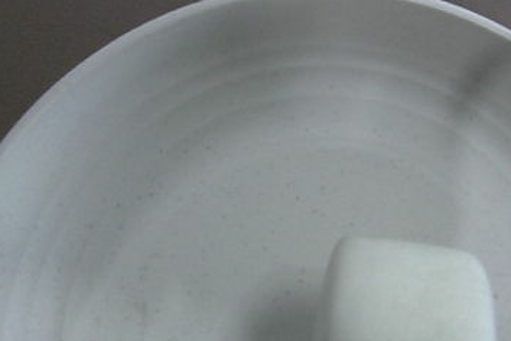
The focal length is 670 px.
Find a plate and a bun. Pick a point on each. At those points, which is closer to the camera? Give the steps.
Plate: at (97, 210), depth ≈ 18.3 cm
Bun: at (407, 327), depth ≈ 13.1 cm
Comparison: 13.1 < 18.3
Answer: bun
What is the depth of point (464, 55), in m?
0.187
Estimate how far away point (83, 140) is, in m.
0.177
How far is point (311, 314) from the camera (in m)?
0.188
